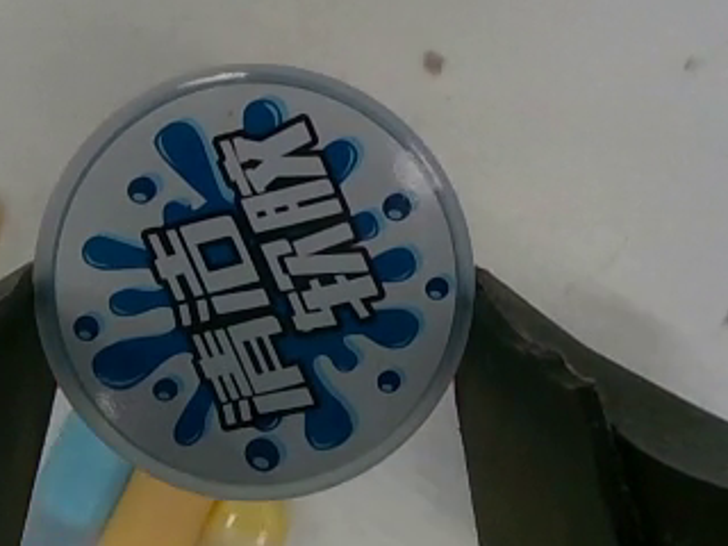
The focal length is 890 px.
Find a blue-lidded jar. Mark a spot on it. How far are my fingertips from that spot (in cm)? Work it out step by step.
Where the fingertips would meet: at (258, 285), depth ≈ 14.9 cm
Blue-lidded jar: at (253, 269), depth ≈ 12.7 cm
Ahead = object depth - fingertip depth = 12.7 - 14.9 = -2.2 cm
Right of the fingertips ≈ 0.0 cm
Down from the fingertips ≈ -0.5 cm
Distance = sqrt(ahead^2 + right^2 + down^2) = sqrt((-2.2)^2 + 0.0^2 + (-0.5)^2) = 2.3 cm
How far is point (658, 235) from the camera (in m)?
0.252
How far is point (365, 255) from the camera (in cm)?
12.7
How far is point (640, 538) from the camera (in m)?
0.067
